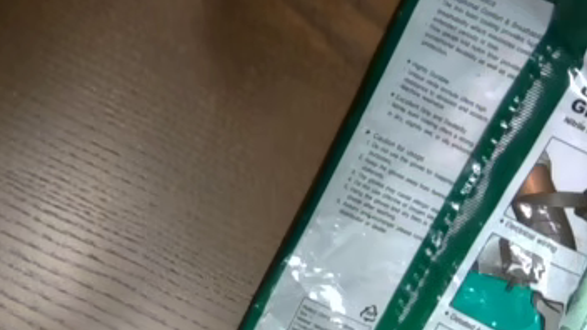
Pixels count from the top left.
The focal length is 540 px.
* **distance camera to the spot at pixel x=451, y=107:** 23.2 cm.
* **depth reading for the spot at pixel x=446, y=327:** 24.7 cm.
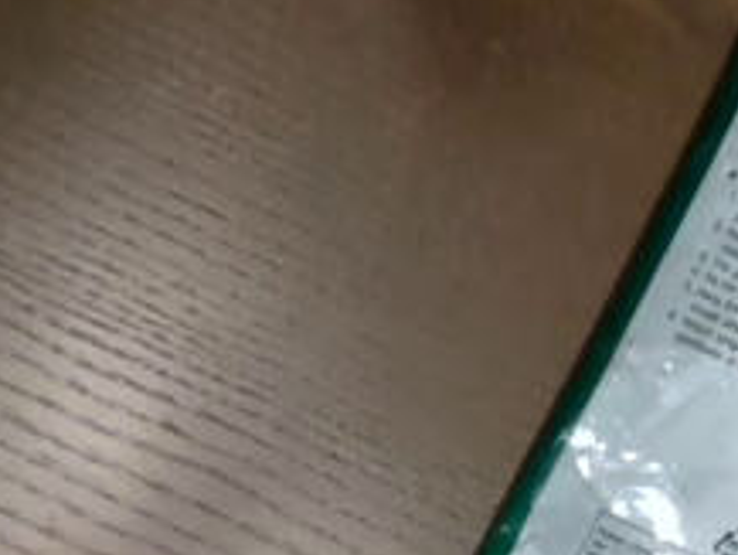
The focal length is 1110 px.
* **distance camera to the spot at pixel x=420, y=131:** 23.1 cm.
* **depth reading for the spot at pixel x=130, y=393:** 24.7 cm.
